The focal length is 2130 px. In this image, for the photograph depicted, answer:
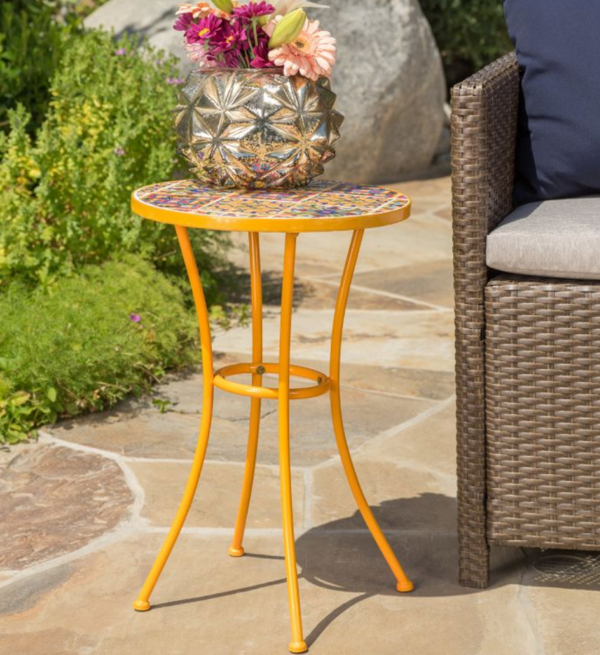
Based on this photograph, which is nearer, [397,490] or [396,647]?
[396,647]

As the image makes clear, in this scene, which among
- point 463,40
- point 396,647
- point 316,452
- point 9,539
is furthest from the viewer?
point 463,40

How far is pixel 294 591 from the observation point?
393 cm

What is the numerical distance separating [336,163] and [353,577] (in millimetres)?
7568

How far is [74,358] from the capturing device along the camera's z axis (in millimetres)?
5945

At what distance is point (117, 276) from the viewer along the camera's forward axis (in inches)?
280

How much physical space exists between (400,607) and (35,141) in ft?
16.2

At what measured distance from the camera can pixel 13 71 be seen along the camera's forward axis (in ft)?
27.3

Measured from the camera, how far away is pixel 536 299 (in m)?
3.96

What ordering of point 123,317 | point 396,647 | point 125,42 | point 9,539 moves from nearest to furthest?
point 396,647, point 9,539, point 123,317, point 125,42

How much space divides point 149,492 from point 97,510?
199 mm

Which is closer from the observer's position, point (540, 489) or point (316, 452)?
point (540, 489)

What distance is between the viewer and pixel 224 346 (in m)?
7.18

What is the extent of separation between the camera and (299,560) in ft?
15.0

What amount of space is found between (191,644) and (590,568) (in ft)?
3.28

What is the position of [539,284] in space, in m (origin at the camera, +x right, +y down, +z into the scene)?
(0.44, -0.08, 3.96)

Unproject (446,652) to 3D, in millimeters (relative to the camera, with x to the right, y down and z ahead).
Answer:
(266, 588, 3865)

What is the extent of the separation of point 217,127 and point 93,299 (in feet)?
9.42

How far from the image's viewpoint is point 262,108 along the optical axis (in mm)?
3862

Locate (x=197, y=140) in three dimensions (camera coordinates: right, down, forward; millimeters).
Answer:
(-190, -346, 3959)

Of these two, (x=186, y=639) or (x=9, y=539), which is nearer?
(x=186, y=639)

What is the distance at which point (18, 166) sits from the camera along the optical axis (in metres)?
7.32

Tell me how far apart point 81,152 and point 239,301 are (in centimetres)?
121
